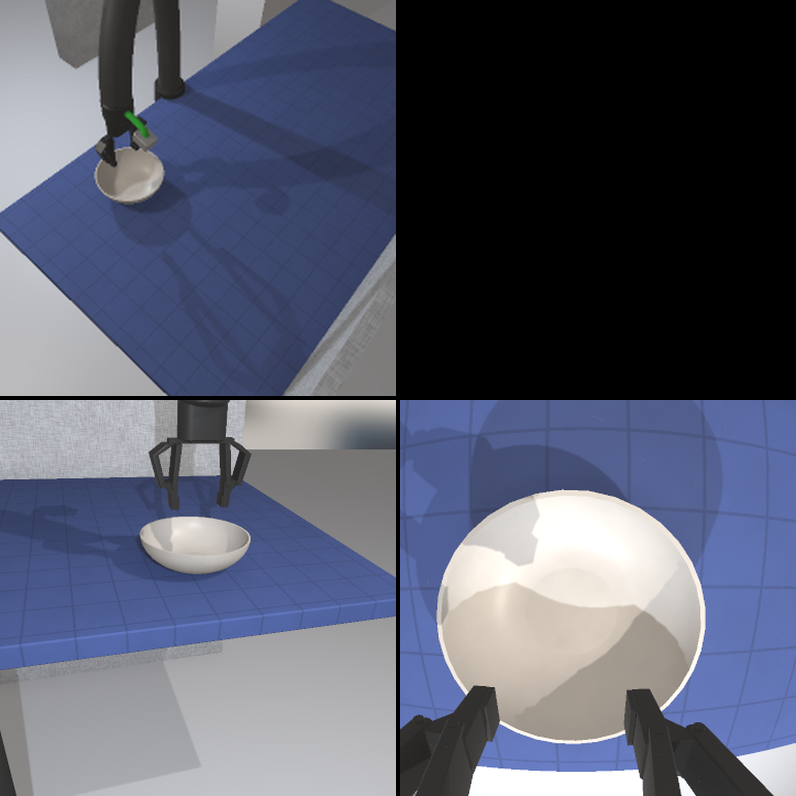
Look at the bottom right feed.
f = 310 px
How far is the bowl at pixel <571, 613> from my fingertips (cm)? 9.1
